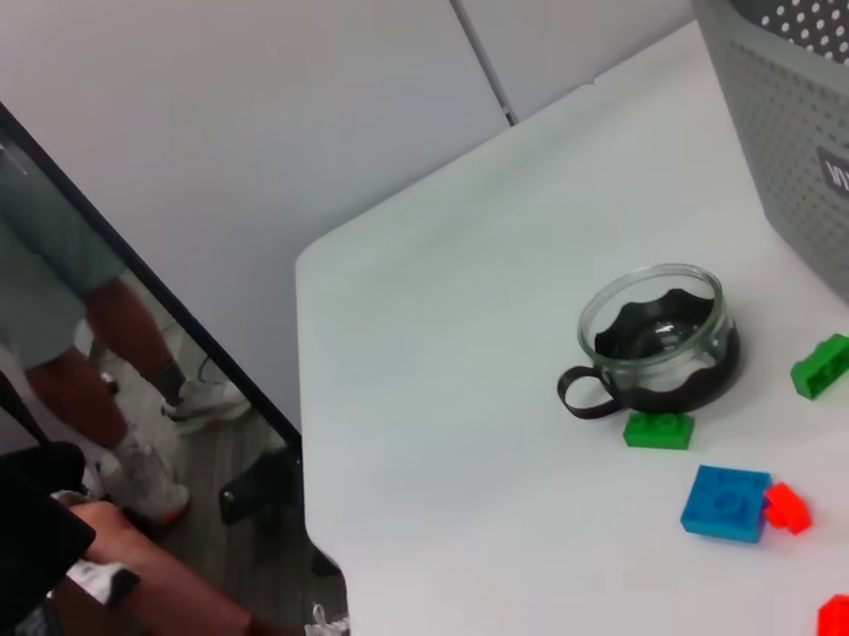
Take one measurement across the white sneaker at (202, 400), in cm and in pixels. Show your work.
Actual size: about 11.1 cm
Opposite edges: (197, 383), (211, 423)
Size in the image = sqrt((211 - 197)^2 + (423 - 383)^2) = 42 px
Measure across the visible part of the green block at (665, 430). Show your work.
Actual size: about 3.2 cm
Opposite edges: (625, 429), (691, 432)
Size in the image = sqrt((691 - 625)^2 + (432 - 429)^2) = 66 px
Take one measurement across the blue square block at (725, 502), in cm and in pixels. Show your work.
Actual size: about 3.2 cm
Opposite edges: (720, 536), (731, 470)
Size in the image = sqrt((731 - 720)^2 + (536 - 470)^2) = 67 px
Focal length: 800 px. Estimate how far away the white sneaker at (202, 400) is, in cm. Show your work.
Depth = focal length * actual size / size in the image = 800 * 11.1 / 42 = 211.4 cm
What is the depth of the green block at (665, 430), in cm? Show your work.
Depth = focal length * actual size / size in the image = 800 * 3.2 / 66 = 38.8 cm
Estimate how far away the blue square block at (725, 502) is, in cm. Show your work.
Depth = focal length * actual size / size in the image = 800 * 3.2 / 67 = 38.2 cm
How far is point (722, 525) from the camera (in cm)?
34.8
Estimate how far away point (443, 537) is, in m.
0.44
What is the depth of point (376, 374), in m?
0.58
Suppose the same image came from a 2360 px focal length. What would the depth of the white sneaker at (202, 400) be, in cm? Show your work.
Depth = focal length * actual size / size in the image = 2360 * 11.1 / 42 = 623.7 cm
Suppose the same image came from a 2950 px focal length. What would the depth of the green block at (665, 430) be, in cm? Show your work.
Depth = focal length * actual size / size in the image = 2950 * 3.2 / 66 = 143.0 cm
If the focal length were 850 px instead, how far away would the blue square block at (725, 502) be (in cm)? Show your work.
Depth = focal length * actual size / size in the image = 850 * 3.2 / 67 = 40.6 cm
